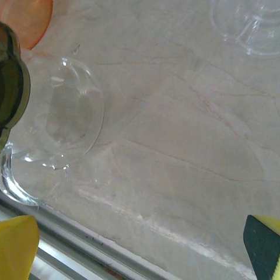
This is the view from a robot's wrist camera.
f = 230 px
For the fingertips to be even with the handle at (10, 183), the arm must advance 143 mm.
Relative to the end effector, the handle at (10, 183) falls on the left.
